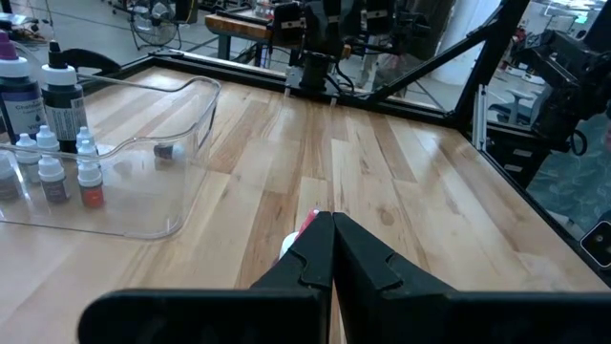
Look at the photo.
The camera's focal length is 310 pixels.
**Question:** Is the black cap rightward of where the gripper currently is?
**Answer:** No.

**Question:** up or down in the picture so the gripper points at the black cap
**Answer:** up

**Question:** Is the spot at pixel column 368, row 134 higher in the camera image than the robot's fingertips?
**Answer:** Yes.

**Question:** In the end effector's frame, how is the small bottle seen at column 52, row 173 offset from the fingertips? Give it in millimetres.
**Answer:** left: 232, then down: 33, then forward: 152

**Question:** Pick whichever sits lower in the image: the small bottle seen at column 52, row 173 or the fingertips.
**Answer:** The fingertips.

